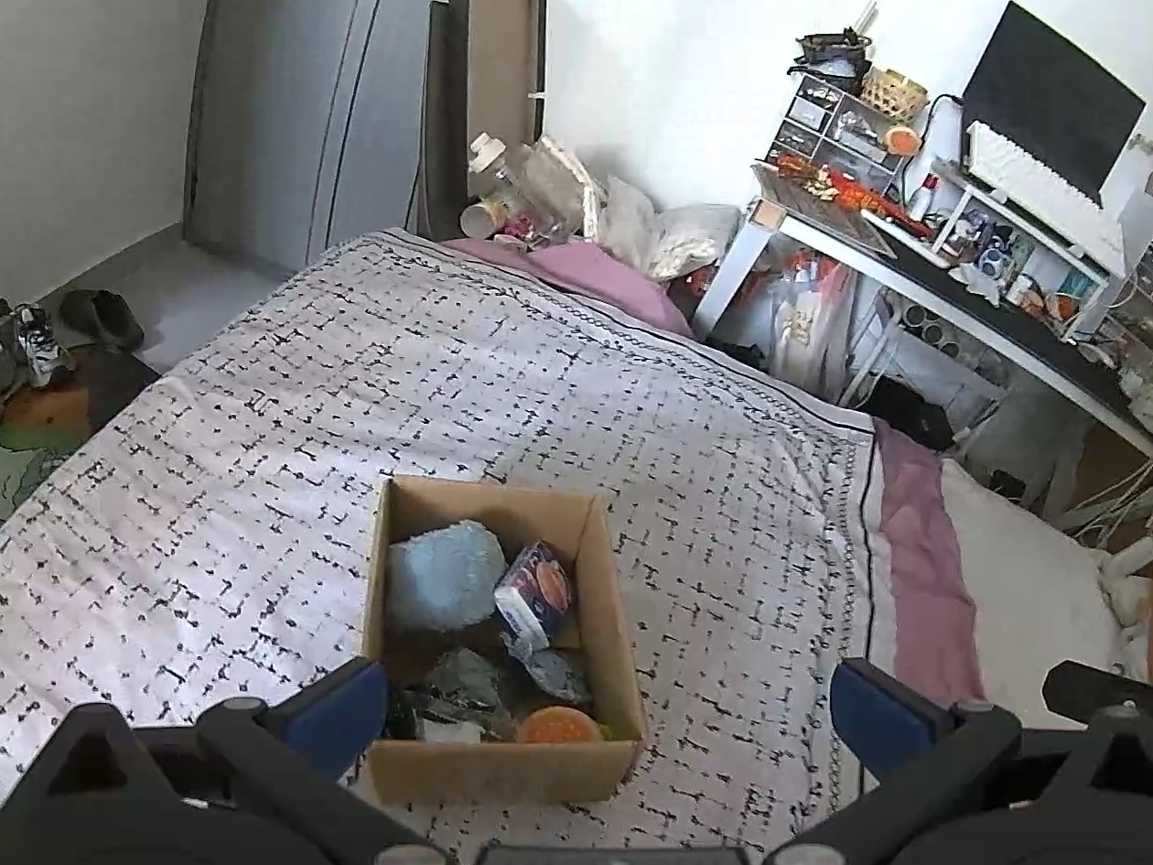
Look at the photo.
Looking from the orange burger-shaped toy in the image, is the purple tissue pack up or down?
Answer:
Up.
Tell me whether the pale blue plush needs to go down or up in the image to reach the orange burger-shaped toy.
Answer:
Down.
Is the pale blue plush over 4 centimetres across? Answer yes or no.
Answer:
Yes.
